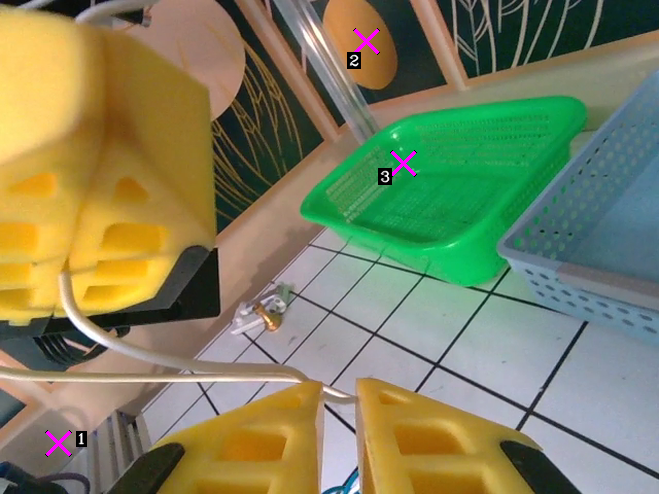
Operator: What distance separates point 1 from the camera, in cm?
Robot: 67.0
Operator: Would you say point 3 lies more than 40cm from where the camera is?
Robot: Yep.
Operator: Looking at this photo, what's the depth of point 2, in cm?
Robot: 72.3
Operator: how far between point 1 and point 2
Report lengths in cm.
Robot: 86.7
